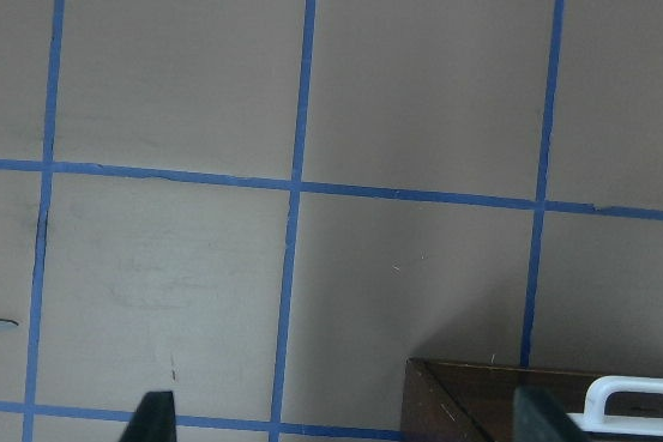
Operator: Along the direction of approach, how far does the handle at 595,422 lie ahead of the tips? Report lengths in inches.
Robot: 8.3 in
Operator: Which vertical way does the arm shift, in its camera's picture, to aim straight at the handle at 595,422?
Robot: down
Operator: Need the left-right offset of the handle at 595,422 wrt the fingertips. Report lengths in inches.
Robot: right 7.6 in
